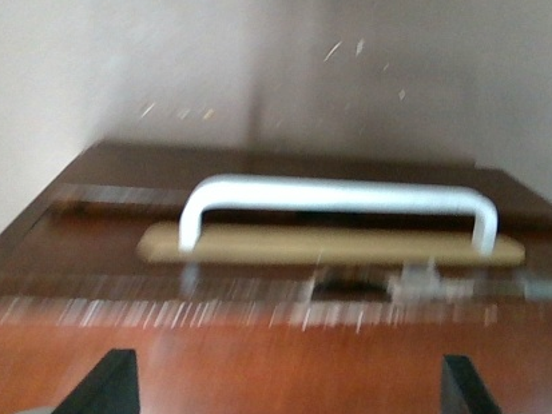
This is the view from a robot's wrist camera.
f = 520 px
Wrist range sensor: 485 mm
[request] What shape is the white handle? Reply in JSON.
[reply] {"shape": "wide U-shaped bar with rounded corners"}
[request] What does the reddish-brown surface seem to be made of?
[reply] It seems to be made of wood.
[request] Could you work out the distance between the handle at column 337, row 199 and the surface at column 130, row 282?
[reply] 10.3 centimetres
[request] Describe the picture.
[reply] A blurry close view shows a white bar handle on a beige strip, in front of a reddish-brown surface and a grey wall, with two dark gripper tips at the bottom edge.
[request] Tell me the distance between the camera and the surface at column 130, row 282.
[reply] 22.9 centimetres
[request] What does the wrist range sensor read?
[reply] 485 mm
